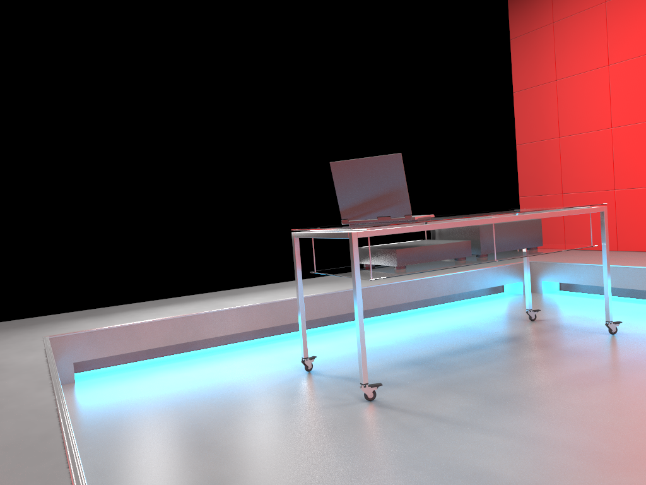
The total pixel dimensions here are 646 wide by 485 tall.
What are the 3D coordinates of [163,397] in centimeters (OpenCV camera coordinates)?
(-70, 68, 247)

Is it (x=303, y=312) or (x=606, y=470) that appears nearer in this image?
(x=606, y=470)

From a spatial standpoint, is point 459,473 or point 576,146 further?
point 576,146

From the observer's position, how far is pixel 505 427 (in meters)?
1.86

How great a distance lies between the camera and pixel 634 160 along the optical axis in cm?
439

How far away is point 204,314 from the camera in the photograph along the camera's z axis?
10.3 ft

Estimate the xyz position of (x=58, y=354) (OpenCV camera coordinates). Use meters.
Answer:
(-1.32, 0.56, 2.80)

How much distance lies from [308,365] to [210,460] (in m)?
0.94

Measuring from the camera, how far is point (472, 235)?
8.97 feet

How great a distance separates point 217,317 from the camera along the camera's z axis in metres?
3.18

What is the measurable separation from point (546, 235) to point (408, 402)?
3553 millimetres

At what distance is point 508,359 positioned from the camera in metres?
2.64

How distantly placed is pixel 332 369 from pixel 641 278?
2224 mm

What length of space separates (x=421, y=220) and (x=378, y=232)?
0.29m

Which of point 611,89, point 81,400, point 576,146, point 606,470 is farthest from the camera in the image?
point 576,146

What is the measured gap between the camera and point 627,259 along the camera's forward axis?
13.1 feet

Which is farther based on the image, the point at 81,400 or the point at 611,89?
the point at 611,89

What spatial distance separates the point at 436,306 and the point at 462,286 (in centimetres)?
24

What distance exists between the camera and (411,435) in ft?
6.11

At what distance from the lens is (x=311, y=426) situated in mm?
2003

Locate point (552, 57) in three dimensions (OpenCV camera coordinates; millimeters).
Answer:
(2032, -1636, 4944)

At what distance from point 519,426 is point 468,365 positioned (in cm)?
73

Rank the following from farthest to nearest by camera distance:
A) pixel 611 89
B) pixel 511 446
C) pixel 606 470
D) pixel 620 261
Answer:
pixel 611 89 → pixel 620 261 → pixel 511 446 → pixel 606 470
